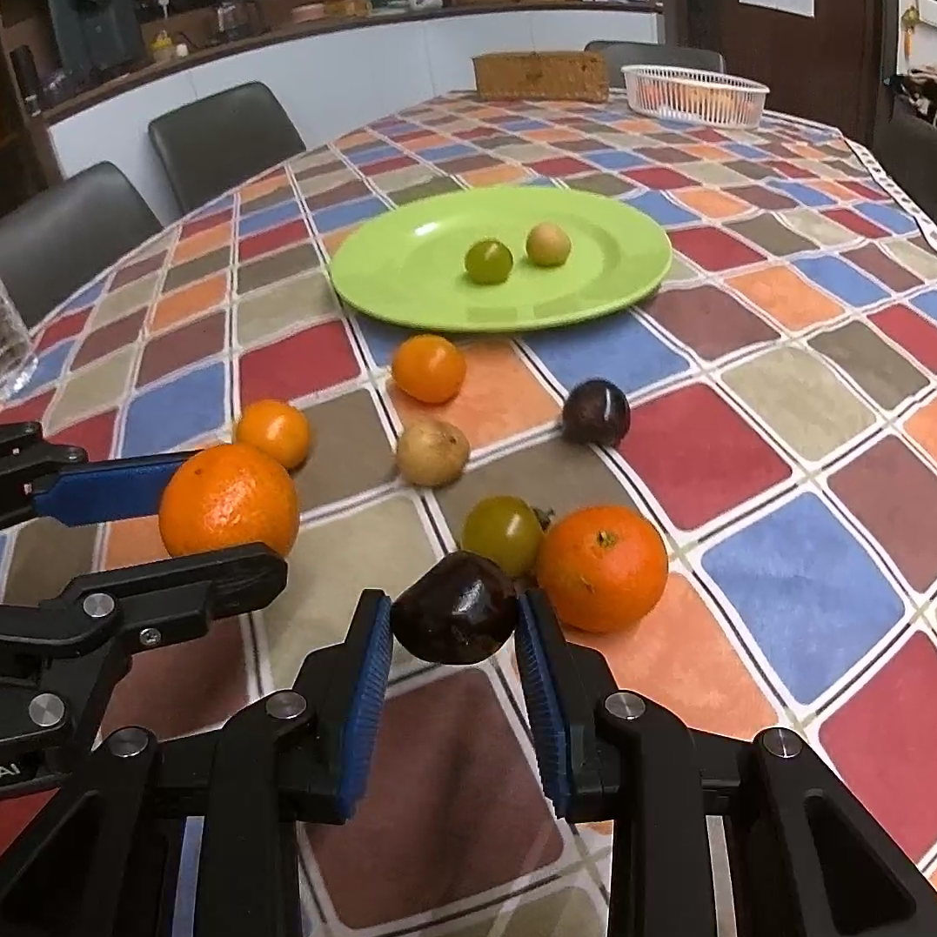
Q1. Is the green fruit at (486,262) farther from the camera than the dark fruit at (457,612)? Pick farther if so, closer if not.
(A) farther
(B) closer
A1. A

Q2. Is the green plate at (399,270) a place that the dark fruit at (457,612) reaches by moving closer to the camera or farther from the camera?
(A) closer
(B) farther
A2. B

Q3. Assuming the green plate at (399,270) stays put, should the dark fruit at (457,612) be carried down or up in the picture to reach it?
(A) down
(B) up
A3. B

